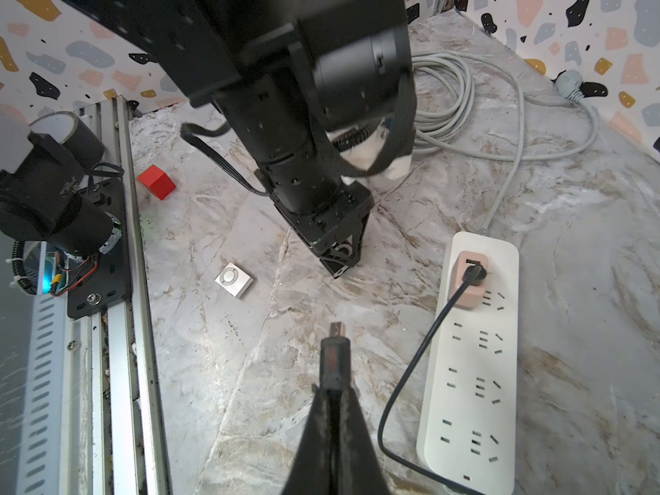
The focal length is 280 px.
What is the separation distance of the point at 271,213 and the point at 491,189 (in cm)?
31.1

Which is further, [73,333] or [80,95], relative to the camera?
[80,95]

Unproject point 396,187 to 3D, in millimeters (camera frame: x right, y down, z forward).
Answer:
(97, -81, 398)

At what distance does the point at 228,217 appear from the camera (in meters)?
0.396

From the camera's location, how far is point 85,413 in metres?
0.296

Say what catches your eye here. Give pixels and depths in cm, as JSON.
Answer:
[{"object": "pink charger", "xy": [467, 297], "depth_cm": 25.4}, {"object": "power strip", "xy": [477, 386], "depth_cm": 25.6}, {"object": "silver player", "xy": [234, 279], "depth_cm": 34.1}]

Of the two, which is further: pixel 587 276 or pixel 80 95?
pixel 80 95

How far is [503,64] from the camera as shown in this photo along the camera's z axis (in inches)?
19.94

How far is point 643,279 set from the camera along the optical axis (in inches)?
12.35

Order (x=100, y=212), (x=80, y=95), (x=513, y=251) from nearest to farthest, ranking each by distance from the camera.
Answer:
(x=513, y=251) < (x=100, y=212) < (x=80, y=95)

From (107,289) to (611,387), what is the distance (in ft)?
1.851

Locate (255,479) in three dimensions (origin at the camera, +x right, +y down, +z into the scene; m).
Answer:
(-0.068, 0.201, 0.260)

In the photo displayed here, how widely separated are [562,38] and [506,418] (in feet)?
1.899

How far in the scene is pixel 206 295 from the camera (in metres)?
0.346

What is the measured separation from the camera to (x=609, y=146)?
404 millimetres

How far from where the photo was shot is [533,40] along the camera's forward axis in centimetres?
50.6

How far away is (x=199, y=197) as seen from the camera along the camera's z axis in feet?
1.368

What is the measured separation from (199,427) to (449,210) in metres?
0.376
